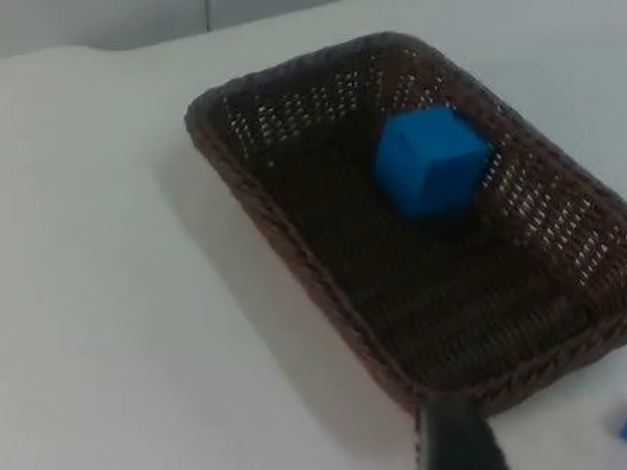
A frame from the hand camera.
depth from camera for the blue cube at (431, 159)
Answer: About 57.9 centimetres
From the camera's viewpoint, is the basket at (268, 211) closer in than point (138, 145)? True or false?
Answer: True
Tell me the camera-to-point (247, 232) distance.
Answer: About 61.7 centimetres
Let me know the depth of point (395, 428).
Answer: About 51.7 centimetres
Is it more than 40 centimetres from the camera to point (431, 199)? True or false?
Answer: True
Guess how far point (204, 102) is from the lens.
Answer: About 60.8 centimetres
